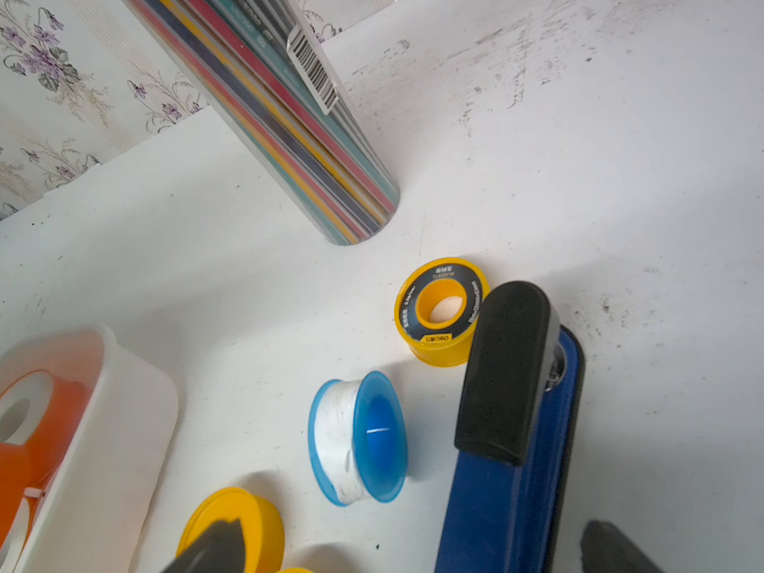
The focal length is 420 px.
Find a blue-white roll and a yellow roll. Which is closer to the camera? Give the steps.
Blue-white roll: pixel (355, 421), depth ≈ 17.3 cm
Yellow roll: pixel (437, 338), depth ≈ 21.4 cm
Compare the depths: 17.3 < 21.4
Closer: blue-white roll
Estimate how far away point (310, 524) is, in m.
0.216
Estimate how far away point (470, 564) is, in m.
0.137
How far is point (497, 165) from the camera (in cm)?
28.1
